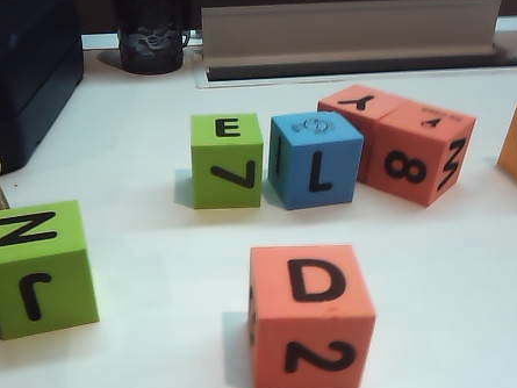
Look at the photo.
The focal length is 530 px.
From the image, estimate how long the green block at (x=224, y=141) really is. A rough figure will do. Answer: That's around 7 centimeters.
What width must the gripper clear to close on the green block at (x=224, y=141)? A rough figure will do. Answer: I'd put it at 5 centimeters.
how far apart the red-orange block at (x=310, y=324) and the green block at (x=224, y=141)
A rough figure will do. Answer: About 18 centimeters apart.
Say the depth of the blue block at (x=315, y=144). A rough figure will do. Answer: Roughly 35 centimeters.
